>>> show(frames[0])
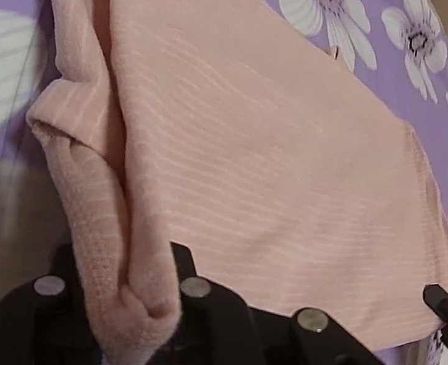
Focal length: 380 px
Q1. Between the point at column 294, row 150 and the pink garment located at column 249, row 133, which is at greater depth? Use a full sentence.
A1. In this photo, of the point at column 294, row 150 and the pink garment located at column 249, row 133, the more distant one is the point at column 294, row 150.

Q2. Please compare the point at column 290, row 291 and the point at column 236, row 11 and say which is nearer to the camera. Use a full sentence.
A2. Comparing the point at column 290, row 291 and the point at column 236, row 11, the smaller distance from the camera belongs to the point at column 290, row 291.

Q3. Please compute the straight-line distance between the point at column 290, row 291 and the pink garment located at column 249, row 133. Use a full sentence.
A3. Taking depth into account, the point at column 290, row 291 and the pink garment located at column 249, row 133 are 87 mm apart.

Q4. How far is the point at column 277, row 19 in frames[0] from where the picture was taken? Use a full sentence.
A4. The distance from the camera to the point at column 277, row 19 in frames[0] is 270 mm.

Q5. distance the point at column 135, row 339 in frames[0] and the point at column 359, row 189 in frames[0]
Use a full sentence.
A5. The straight-line distance between the point at column 135, row 339 in frames[0] and the point at column 359, row 189 in frames[0] is 246 mm.

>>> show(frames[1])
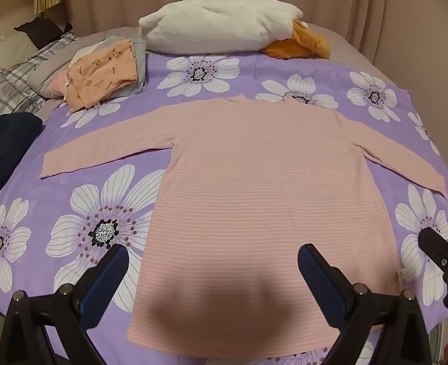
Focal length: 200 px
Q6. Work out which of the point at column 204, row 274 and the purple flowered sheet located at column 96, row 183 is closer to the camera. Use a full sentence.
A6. Looking at the point at column 204, row 274 and the purple flowered sheet located at column 96, row 183, the camera sits closer to the point at column 204, row 274.

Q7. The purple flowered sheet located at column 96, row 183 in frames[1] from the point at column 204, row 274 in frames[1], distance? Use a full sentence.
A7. A string stretched from the purple flowered sheet located at column 96, row 183 in frames[1] to the point at column 204, row 274 in frames[1] would measure 248 mm.

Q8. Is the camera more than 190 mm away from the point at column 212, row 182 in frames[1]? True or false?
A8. true

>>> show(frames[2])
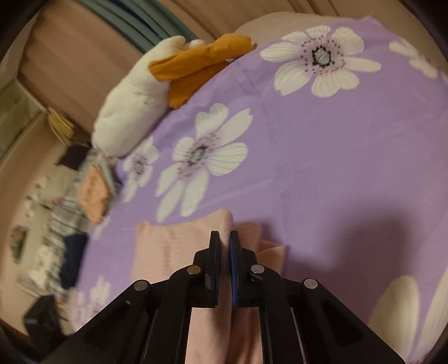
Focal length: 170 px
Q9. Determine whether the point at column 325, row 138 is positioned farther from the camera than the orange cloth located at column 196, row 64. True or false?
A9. false

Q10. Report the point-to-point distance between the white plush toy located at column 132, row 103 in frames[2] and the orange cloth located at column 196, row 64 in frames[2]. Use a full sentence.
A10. The white plush toy located at column 132, row 103 in frames[2] and the orange cloth located at column 196, row 64 in frames[2] sit about 201 mm from each other.

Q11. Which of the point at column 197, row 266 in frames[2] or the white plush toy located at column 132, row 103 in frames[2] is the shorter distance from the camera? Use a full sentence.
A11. Looking at the point at column 197, row 266 in frames[2] and the white plush toy located at column 132, row 103 in frames[2], what sits nearer the lens is the point at column 197, row 266 in frames[2].

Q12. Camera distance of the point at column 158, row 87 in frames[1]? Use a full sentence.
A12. The range from the camera to the point at column 158, row 87 in frames[1] is 525 mm.

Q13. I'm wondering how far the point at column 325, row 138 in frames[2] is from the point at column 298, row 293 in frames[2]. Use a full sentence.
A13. The point at column 298, row 293 in frames[2] and the point at column 325, row 138 in frames[2] are 169 mm apart.

